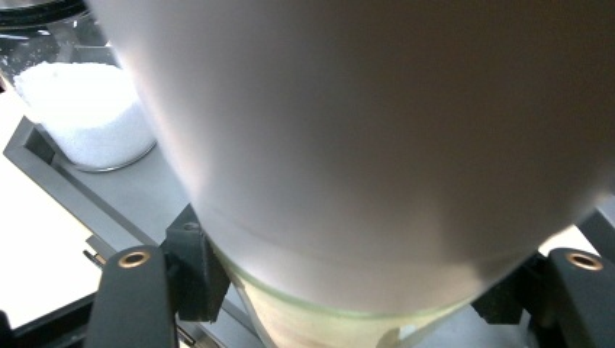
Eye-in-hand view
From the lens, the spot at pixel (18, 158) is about 0.176m away.
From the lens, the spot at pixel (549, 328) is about 0.065m away.
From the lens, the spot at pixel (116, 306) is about 0.053m away.
